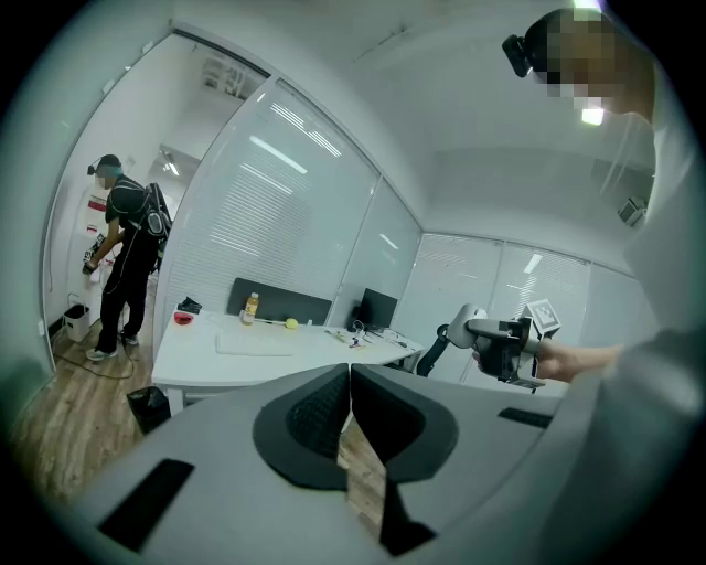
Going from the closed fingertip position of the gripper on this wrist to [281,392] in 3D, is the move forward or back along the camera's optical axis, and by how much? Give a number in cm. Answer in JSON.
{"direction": "back", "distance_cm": 4.2}

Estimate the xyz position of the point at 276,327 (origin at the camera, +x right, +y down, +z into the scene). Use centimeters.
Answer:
(-49.3, 29.0, 103.2)

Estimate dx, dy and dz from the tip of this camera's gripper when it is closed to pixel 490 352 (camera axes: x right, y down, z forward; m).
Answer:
(0.266, 0.082, 0.146)

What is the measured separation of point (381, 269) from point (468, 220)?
4.804 feet

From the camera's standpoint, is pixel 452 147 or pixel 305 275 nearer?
pixel 305 275

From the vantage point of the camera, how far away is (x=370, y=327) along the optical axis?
66.66 inches

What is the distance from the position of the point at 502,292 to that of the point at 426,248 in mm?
1166

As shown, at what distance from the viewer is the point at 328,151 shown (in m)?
1.054

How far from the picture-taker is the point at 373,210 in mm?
1528

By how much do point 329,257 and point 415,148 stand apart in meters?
1.980

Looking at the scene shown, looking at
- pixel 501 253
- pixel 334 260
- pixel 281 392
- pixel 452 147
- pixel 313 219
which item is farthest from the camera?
pixel 452 147

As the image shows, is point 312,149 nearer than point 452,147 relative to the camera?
Yes

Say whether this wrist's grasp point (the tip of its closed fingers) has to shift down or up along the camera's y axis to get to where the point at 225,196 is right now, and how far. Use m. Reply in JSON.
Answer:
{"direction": "up", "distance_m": 0.525}

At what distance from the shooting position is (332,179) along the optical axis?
114.7 cm

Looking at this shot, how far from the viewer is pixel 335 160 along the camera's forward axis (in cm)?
111.7

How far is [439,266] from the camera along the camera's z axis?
2.099 m

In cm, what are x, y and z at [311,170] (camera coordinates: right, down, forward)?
(-27.3, -79.3, 101.8)

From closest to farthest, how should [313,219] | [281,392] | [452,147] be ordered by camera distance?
[281,392] < [313,219] < [452,147]

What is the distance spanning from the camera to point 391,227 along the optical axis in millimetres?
1781

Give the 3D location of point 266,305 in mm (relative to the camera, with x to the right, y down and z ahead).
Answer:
(-553, 142, 1020)

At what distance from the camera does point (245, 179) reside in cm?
76.0

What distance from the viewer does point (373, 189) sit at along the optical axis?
146.3cm

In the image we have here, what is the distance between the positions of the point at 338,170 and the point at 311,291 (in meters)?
0.979

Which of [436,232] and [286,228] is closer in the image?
[286,228]

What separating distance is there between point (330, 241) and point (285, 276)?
44.7 centimetres

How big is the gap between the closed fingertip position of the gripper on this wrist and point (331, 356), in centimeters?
91.5

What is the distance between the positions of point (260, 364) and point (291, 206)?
0.929 m
